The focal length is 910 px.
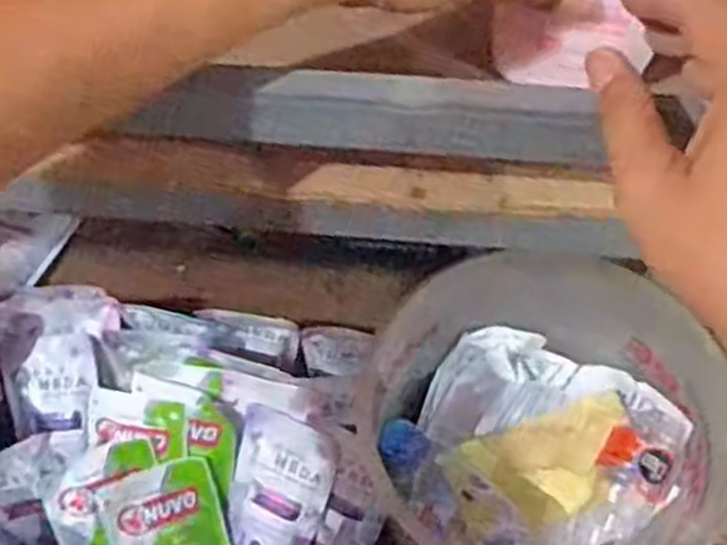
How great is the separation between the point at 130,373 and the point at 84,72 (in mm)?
472

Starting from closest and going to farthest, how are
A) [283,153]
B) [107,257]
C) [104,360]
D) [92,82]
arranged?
[92,82] < [283,153] < [104,360] < [107,257]

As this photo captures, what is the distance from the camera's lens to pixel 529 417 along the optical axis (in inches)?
29.74

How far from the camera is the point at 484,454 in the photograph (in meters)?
0.74

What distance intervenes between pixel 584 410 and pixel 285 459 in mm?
247

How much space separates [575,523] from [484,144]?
0.40 m

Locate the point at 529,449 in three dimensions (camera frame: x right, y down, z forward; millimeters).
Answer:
(134, 144, 741)

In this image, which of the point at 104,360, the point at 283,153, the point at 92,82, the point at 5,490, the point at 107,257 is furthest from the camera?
the point at 107,257

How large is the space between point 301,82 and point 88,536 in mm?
489

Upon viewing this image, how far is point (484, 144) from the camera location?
0.41 metres

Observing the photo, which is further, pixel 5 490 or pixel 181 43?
pixel 5 490

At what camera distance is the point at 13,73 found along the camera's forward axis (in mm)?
302

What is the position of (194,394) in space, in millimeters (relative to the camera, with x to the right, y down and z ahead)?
(-139, 100, 737)

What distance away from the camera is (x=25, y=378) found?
0.77 meters

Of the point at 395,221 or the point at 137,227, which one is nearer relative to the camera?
the point at 395,221

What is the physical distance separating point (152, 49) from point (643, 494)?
0.52 metres

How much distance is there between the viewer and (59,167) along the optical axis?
0.46m

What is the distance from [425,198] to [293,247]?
1.617 ft

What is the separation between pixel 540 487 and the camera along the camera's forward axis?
725 mm

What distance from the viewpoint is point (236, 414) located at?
2.418 ft

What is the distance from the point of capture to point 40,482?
27.63 inches

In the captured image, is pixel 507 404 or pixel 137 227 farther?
pixel 137 227

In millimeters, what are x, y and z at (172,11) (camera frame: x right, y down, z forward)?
(-70, -94, 333)
